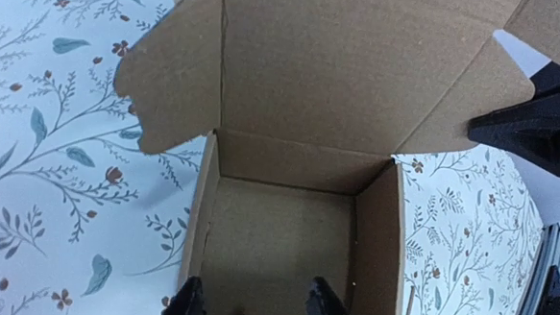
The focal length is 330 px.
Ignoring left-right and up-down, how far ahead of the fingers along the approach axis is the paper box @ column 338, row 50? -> Roughly 50 mm ahead of the tips.
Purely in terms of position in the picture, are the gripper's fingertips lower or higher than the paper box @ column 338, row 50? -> In the picture, the gripper's fingertips appear lower than the paper box @ column 338, row 50.
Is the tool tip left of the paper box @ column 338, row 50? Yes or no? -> Yes
